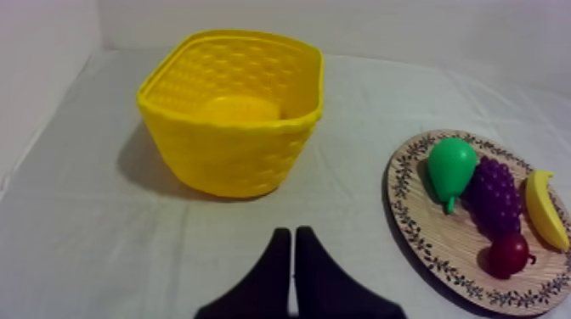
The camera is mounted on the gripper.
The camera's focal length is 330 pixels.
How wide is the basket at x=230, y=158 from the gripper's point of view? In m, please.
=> 0.173 metres
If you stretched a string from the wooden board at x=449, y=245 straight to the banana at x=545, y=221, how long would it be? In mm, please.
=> 168 millimetres
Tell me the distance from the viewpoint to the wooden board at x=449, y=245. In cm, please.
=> 33.6 centimetres
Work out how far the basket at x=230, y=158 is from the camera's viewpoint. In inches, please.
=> 12.2 inches
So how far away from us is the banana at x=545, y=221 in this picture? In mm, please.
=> 339 millimetres
